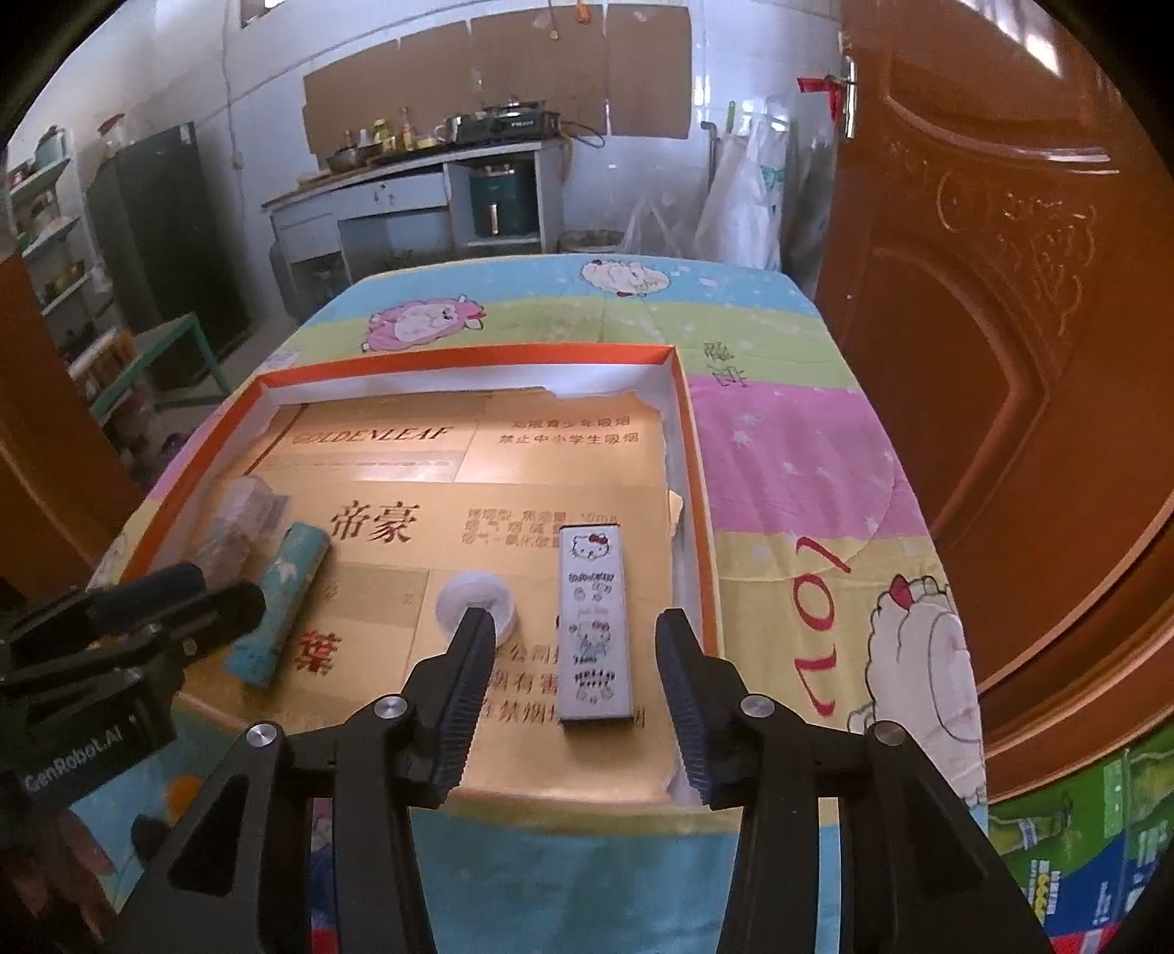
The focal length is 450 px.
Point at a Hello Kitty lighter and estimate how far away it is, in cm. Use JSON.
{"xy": [595, 618], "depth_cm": 15.8}
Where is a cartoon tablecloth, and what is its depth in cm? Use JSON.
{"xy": [792, 470], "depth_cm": 22.4}
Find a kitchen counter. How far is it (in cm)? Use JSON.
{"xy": [410, 183], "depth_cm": 121.7}
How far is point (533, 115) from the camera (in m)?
1.053
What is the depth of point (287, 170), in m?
1.506
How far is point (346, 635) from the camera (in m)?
0.168
